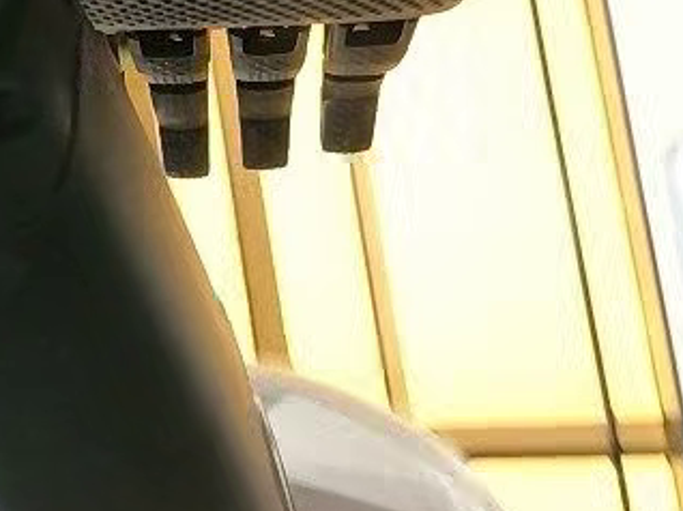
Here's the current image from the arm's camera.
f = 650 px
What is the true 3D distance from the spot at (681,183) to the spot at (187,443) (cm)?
about 62.0 cm

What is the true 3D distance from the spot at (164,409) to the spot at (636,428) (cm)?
about 73.2 cm

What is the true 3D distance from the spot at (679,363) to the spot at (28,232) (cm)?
about 68.1 cm

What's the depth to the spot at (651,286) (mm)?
about 721 mm

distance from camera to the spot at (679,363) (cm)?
about 64.8 cm

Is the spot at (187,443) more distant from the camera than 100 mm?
no

